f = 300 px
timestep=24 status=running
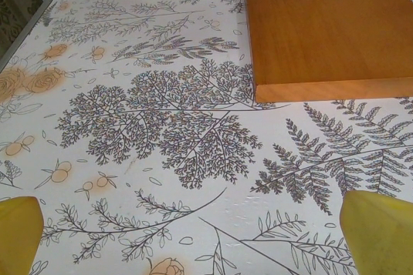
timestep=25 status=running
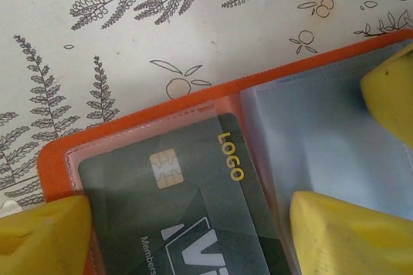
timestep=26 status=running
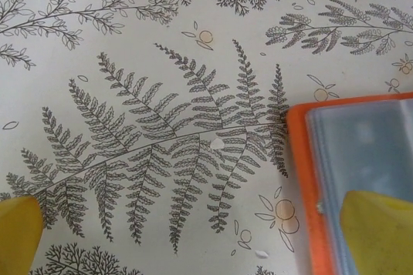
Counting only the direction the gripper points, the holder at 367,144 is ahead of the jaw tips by 0.059m.
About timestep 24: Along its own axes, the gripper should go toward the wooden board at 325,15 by 0.104m to the right and 0.030m up.
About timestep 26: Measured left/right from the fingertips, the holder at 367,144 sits 0.093m to the right.
